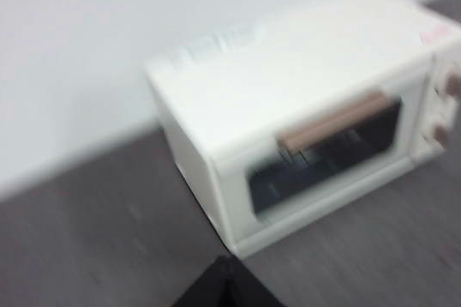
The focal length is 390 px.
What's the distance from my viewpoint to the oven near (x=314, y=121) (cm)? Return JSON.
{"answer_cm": 42.1}

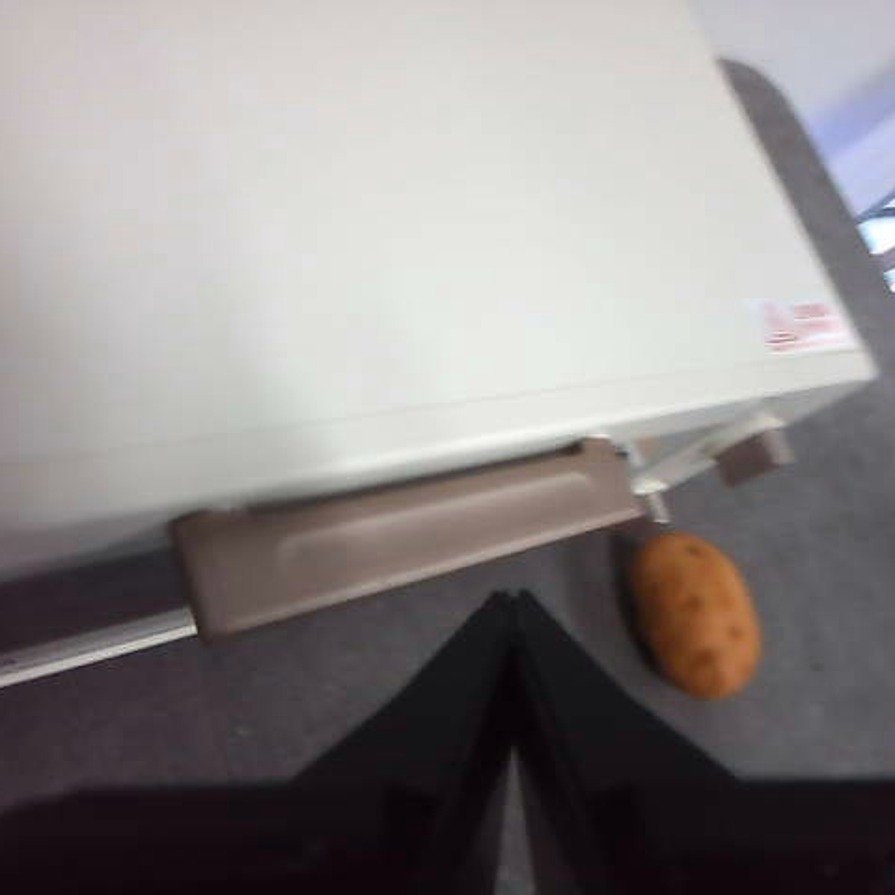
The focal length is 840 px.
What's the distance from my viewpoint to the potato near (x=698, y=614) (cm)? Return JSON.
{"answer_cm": 45.0}

